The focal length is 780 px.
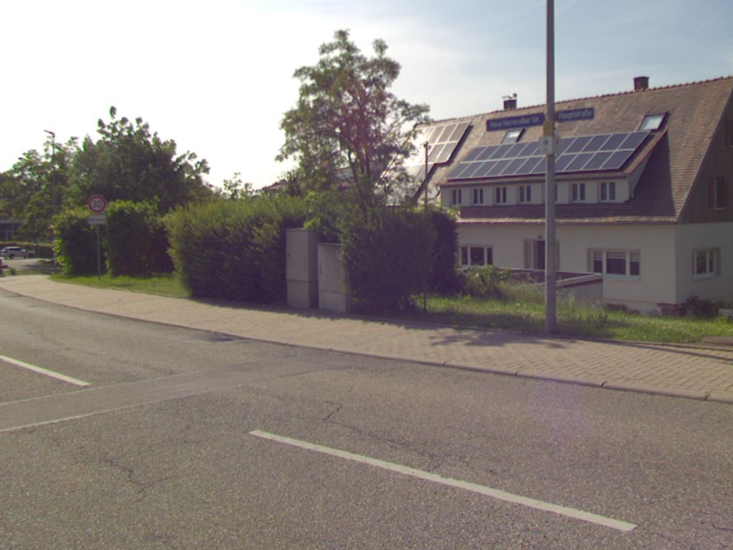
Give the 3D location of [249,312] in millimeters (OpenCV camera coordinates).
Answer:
(-2210, 675, 14803)

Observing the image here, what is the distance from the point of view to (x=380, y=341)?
10885 mm

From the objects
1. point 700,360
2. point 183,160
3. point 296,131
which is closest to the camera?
point 700,360

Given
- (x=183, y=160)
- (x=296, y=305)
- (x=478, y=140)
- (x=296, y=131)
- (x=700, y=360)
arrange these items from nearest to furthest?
(x=700, y=360) → (x=296, y=305) → (x=296, y=131) → (x=183, y=160) → (x=478, y=140)

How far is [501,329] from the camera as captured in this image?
440 inches

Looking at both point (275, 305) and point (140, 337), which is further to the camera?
point (275, 305)

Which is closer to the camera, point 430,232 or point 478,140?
point 430,232

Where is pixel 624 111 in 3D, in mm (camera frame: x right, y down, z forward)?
(12953, -7952, 38562)

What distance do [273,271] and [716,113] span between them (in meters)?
26.8

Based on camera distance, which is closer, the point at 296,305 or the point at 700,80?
the point at 296,305

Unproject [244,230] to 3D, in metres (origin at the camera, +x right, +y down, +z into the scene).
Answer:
(-2.48, -0.88, 15.87)

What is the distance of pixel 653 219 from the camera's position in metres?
32.9

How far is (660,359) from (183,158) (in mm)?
36770

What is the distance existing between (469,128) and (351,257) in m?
35.0

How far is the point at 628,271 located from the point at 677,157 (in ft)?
17.5

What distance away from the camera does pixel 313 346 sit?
10.9 m

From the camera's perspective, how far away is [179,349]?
10776mm

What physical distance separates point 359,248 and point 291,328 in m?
1.90

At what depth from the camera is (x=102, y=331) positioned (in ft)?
42.9

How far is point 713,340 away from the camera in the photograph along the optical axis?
32.3 feet

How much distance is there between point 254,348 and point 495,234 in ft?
101

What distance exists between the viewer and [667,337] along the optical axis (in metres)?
9.99

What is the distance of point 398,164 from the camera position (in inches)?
578
